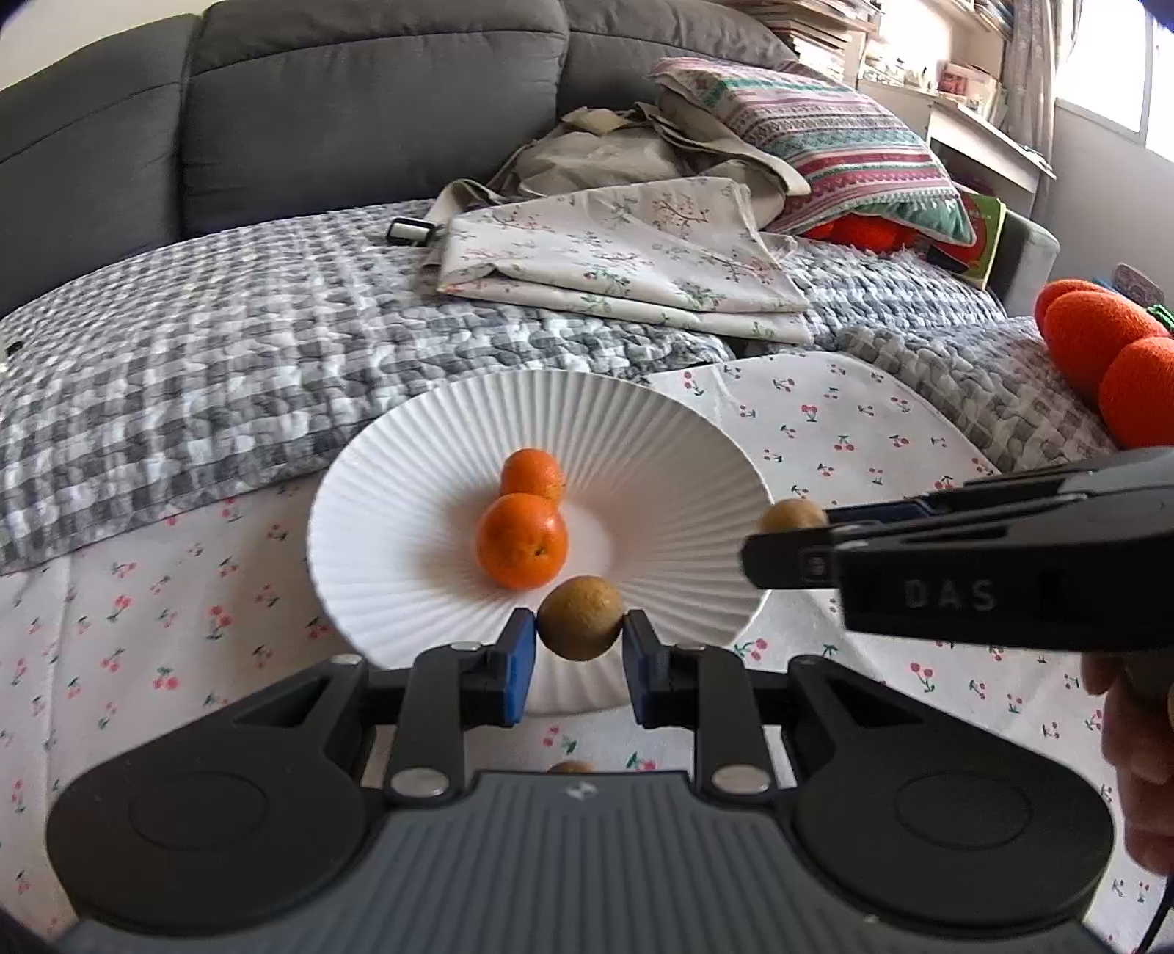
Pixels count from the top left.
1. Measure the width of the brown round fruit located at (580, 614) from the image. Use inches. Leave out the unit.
0.8
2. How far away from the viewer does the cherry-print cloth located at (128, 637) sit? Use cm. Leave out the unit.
20.6
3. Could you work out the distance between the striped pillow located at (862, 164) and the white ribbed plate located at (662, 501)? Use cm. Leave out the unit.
52.8
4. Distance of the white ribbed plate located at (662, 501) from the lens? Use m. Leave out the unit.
0.282
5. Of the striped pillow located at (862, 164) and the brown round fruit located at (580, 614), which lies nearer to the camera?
brown round fruit
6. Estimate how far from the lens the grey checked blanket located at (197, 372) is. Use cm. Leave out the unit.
28.1
